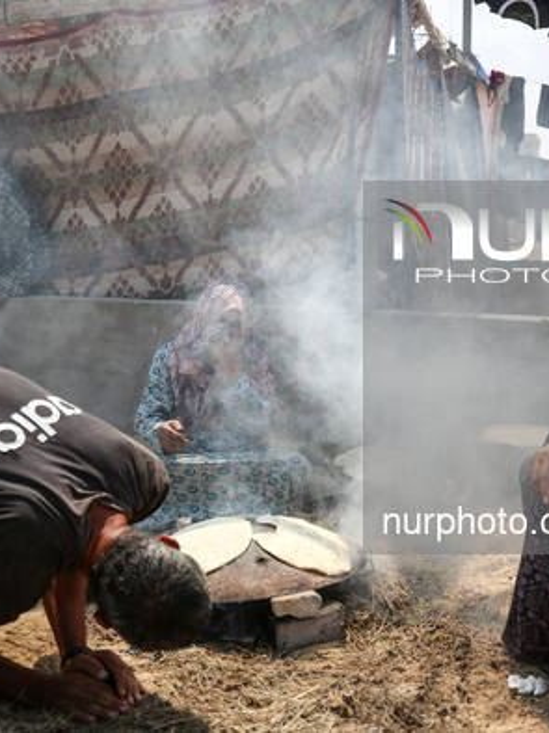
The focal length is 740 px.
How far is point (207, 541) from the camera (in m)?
3.375
